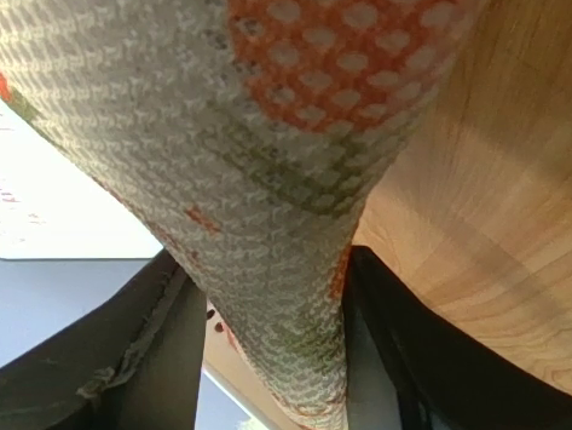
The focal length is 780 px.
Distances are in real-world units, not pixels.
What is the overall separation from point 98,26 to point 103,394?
0.111 feet

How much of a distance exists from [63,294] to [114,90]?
101.7 centimetres

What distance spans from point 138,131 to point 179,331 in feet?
0.098

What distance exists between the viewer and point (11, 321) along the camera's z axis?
1036mm

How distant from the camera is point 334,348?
0.138m

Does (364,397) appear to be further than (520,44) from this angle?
No

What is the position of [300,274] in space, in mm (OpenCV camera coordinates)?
(2, 8, 110)

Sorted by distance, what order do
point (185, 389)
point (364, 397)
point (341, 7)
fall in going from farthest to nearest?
point (185, 389)
point (364, 397)
point (341, 7)

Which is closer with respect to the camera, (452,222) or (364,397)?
(364,397)

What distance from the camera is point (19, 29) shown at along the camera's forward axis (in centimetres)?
8.1

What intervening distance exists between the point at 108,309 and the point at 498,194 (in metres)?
0.105

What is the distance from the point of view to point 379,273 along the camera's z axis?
0.115 meters

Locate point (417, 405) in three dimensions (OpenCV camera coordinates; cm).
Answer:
(1.1, 1.6, 6.6)

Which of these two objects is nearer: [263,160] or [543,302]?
[263,160]

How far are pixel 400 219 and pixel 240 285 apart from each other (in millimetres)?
156

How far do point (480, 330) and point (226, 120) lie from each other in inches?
10.23

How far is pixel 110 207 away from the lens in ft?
2.602

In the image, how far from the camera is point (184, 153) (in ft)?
0.284

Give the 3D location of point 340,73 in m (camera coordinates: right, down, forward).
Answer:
(0.005, -0.013, 0.073)

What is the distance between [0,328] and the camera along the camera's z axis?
1033 mm

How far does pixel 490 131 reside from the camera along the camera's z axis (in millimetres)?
151

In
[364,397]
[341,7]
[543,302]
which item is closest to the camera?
[341,7]

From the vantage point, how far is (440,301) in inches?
12.76
